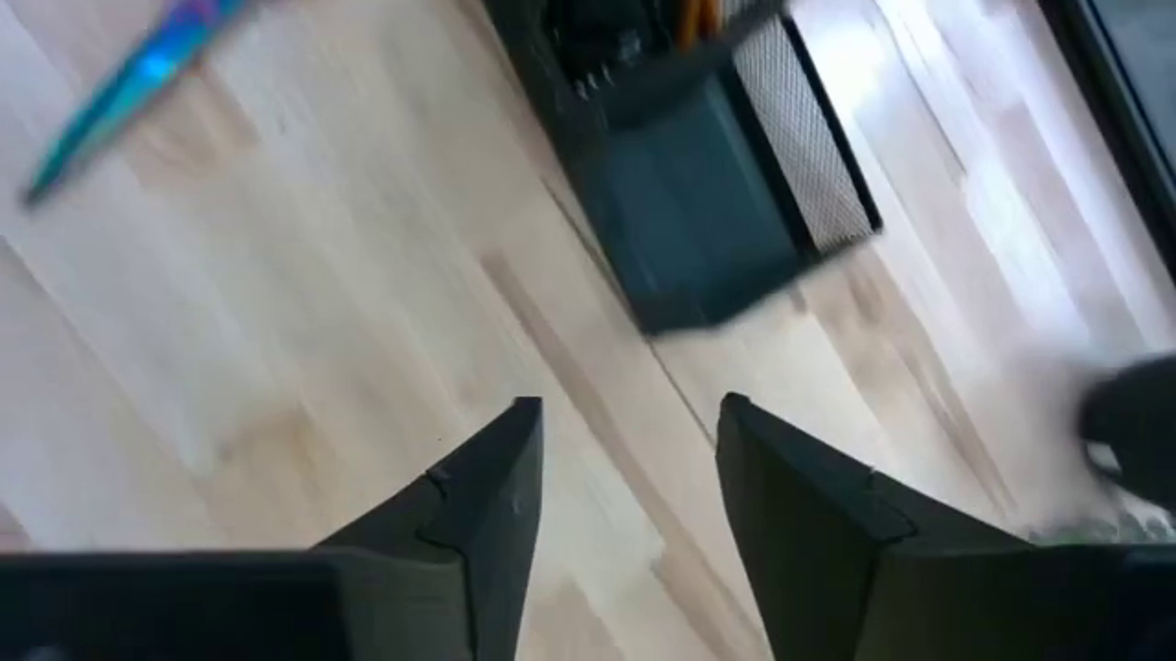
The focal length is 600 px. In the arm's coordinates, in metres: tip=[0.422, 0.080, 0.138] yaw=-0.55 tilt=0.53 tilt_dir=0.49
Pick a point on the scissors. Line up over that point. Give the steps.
Scissors: at (140, 90)
Going straight down, the gripper lands at: (511, 404)
Gap right in the picture ≈ -0.136 m
Gap up in the picture ≈ 0.111 m
Picture right, in the arm's axes = (cos(yaw), sin(yaw)) = (cos(-0.55), sin(-0.55)) = (0.853, -0.523)
Picture up, in the arm's axes = (-sin(yaw), cos(yaw)) = (0.523, 0.853)
Move = gap right · picture right + gap up · picture up = -0.136 · (0.853, -0.523) + 0.111 · (0.523, 0.853) = (-0.058, 0.166) m
Target = tip + move = (0.422, 0.080) + (-0.058, 0.166) = (0.364, 0.246) m
Length of the move = √((-0.058)² + 0.166²) = 0.176 m
Lined up already (within 0.02 m)? 0.176 ≥ 0.02, so no
